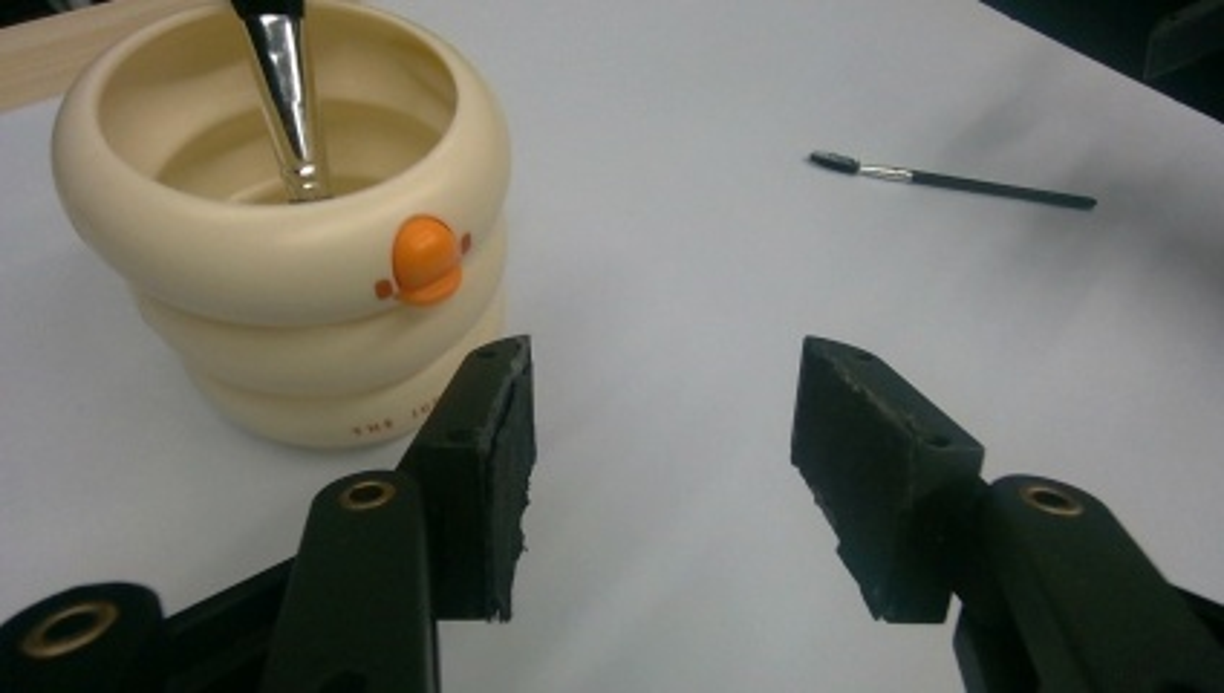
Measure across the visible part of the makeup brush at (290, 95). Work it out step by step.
Physical span ≈ 1.3 cm
Opposite edges: (264, 103), (313, 89)
Span in the image = √((313 - 264)² + (103 - 89)²) = 51 px
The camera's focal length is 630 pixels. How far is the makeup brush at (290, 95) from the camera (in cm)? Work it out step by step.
Distance = focal length · physical span / span in the image = 630 · 1.3 / 51 = 16.1 cm
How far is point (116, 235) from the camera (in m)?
0.128
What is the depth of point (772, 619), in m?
0.198
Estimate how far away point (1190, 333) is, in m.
0.307
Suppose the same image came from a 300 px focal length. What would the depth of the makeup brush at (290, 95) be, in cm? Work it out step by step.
Distance = focal length · physical span / span in the image = 300 · 1.3 / 51 = 7.6 cm
